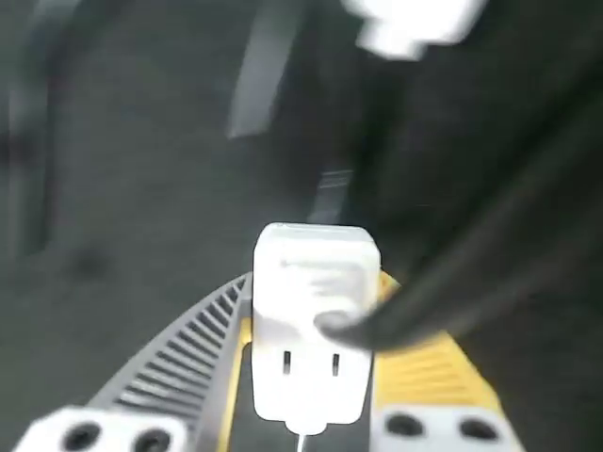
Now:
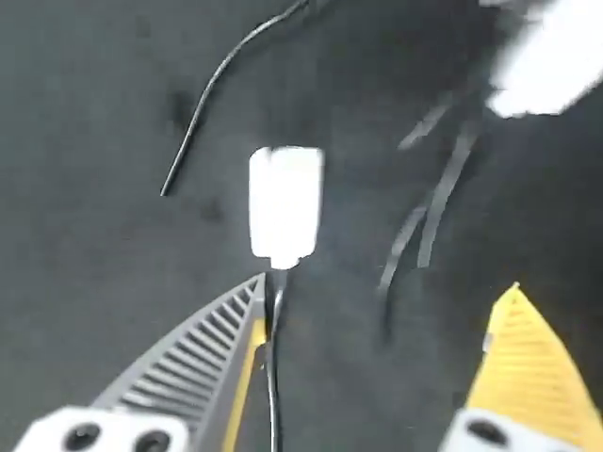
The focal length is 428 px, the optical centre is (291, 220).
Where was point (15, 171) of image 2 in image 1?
out of view
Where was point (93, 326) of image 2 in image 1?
[19, 394]
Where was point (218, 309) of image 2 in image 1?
on the gripper
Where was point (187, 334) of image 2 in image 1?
on the gripper
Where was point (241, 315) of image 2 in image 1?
on the gripper
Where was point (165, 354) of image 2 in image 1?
on the gripper
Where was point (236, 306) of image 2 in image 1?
on the gripper
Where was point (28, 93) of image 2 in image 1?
out of view
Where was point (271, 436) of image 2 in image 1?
out of view
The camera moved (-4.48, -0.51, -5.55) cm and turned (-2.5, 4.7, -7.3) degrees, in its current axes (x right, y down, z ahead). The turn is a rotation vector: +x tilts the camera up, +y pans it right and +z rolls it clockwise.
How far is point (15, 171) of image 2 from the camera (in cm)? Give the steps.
In image 1: out of view, so can't triangulate
Estimated depth ≈ 24.6 cm
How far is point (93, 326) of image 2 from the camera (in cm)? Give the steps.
In image 1: (19, 394)
Lens distortion: small
Corrected for the turn = (19, 394) rotated by (2.5, -4.7, 7.3) degrees = (-48, 343)
Shift in x = -48 - 93 = -141 px
Pixels from centre = -48 - 291 = -339 px
Depth = (focal length * move right - pixels from centre * move ahead) / shift = (428 * (-4.48) - (-339) * (-5.55)) / (-141) = (-1917.44 - 1881.45) / (-141) = -3798.89 / (-141) = 26.9 cm
